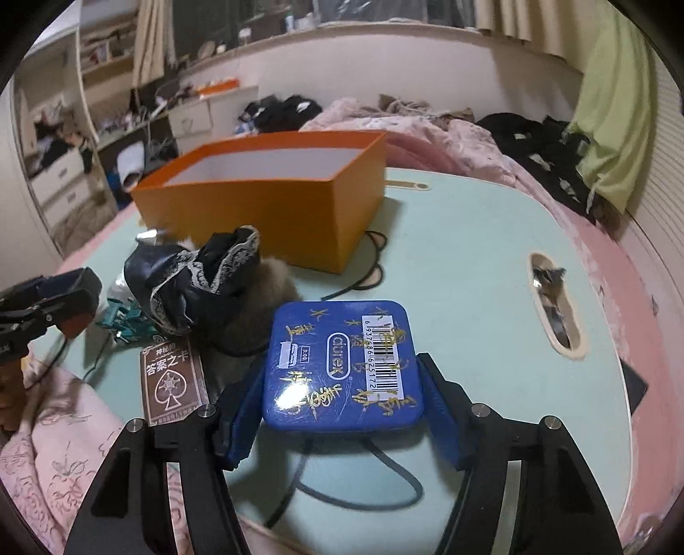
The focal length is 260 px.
Query: Tell me the distance from the camera to the point at [341, 483].
[1] 0.424 meters [2] 0.255 meters [3] 0.153 meters [4] 0.092 meters
Result: [4] 0.092 meters
Query: Can you tell if the point at [317, 64] is closer to the camera than the point at [419, 247]?
[1] No [2] Yes
Result: [1] No
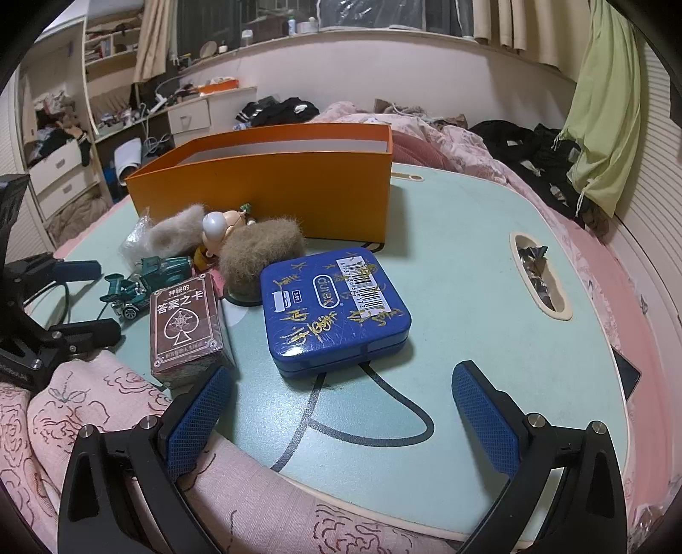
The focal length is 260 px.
Query: Tell me the distance from the camera to the point at [443, 414].
[1] 0.068 meters [2] 0.101 meters
Result: [2] 0.101 meters
Query: Can you tell if the point at [261, 467] is closer to the camera than the point at [359, 158]?
[1] No [2] Yes
Result: [2] Yes
